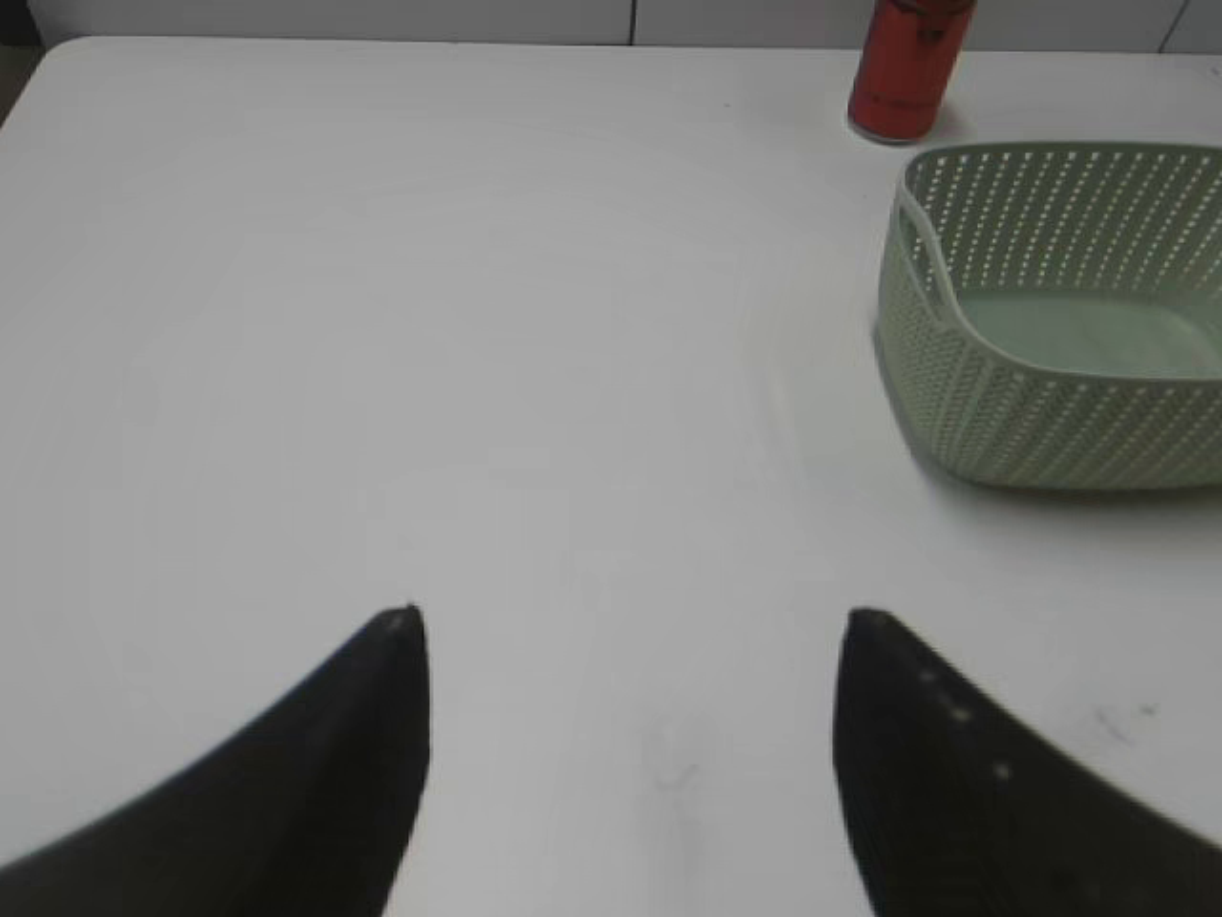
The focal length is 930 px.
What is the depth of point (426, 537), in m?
0.401
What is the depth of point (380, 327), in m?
0.483
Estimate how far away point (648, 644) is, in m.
0.373
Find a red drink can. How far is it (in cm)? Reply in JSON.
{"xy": [911, 65], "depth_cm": 56.4}
